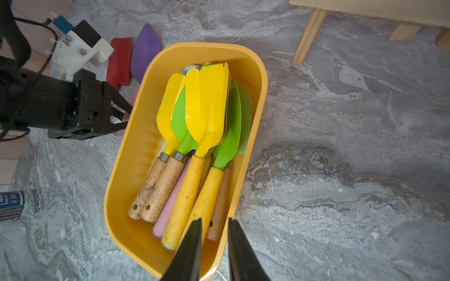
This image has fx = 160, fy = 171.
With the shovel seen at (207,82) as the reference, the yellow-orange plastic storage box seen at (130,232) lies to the left in the picture.
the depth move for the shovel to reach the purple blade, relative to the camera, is farther
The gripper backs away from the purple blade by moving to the right.
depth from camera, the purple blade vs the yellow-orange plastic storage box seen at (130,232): farther
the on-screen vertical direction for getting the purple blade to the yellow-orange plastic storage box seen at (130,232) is down
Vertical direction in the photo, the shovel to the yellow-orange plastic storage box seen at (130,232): down.
